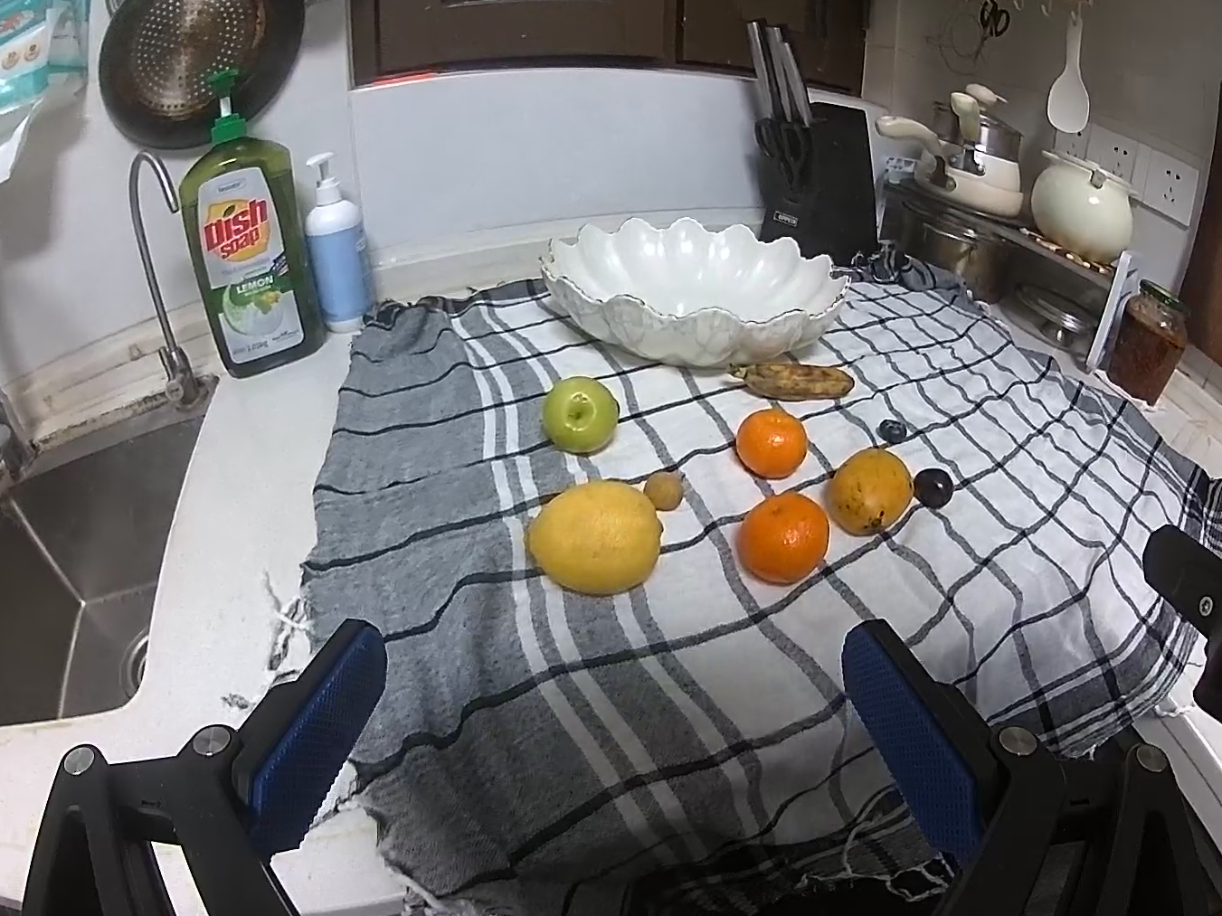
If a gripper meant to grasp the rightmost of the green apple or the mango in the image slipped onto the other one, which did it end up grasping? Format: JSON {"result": "the green apple"}
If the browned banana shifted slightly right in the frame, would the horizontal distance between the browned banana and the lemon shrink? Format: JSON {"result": "no"}
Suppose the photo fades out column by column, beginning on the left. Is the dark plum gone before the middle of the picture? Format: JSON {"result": "no"}
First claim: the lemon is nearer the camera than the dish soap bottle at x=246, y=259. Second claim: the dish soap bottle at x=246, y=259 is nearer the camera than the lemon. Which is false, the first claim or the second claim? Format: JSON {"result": "the second claim"}
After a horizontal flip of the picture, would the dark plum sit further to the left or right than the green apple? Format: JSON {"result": "left"}
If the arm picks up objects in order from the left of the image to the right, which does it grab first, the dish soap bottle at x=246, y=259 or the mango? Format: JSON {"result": "the dish soap bottle"}
